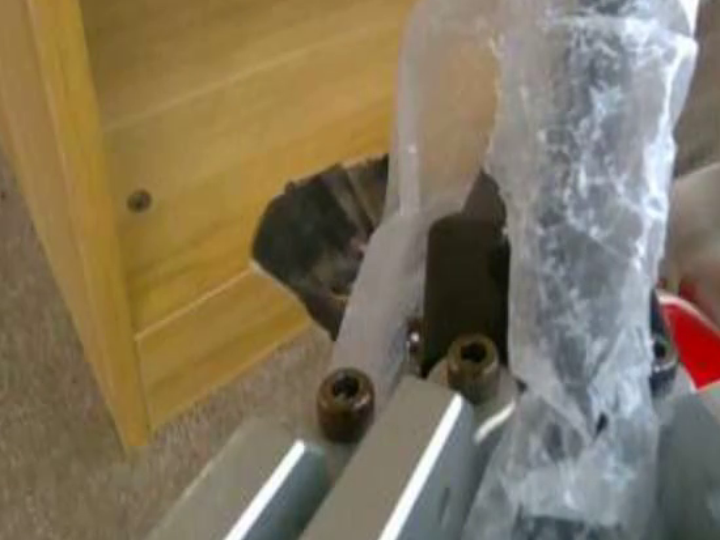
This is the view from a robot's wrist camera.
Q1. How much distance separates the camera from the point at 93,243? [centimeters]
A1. 32.5

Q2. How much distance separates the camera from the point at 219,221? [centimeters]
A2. 42.5

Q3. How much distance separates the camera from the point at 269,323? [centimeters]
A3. 45.5

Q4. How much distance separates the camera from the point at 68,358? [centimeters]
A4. 47.5

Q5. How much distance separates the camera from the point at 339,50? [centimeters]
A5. 52.4

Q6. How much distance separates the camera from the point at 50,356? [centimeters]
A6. 47.5

